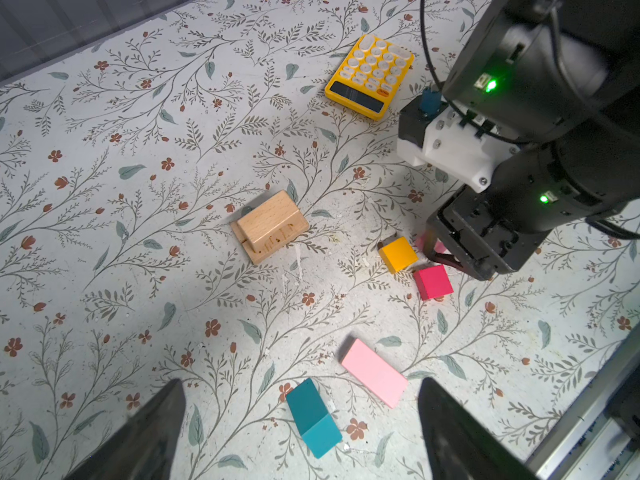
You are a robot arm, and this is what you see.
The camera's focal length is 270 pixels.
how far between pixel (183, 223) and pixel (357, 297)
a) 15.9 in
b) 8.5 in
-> b) 8.5 in
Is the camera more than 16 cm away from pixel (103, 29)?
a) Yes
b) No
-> a) Yes
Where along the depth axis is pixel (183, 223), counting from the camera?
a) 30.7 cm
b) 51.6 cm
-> a) 30.7 cm
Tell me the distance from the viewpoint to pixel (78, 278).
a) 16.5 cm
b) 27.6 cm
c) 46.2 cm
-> b) 27.6 cm
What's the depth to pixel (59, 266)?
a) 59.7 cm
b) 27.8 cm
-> b) 27.8 cm
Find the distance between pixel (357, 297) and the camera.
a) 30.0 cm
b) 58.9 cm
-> a) 30.0 cm
